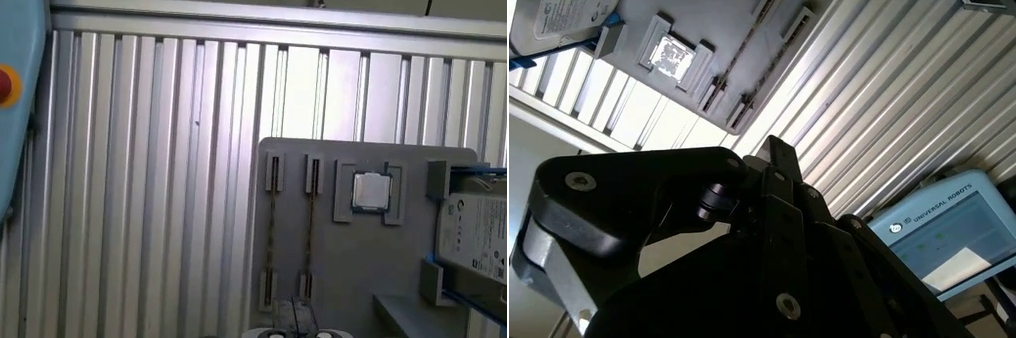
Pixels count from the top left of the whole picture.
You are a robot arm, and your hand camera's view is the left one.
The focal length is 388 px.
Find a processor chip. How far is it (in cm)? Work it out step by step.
Position in the image: (371, 191)
Endpoints: (369, 211), (373, 172)
Size in pixels = √((373 - 369)² + (211 - 172)²) = 39 px
True size ≈ 3.6 cm
Distance = focal length · true size / size in pixels = 388 · 3.6 / 39 = 35.8 cm
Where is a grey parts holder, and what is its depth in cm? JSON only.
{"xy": [410, 273], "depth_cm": 36.6}
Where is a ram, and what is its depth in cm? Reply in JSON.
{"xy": [272, 234], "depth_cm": 36.5}
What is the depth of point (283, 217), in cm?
36.5
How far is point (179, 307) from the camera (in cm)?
37.7
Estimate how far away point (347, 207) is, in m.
0.35
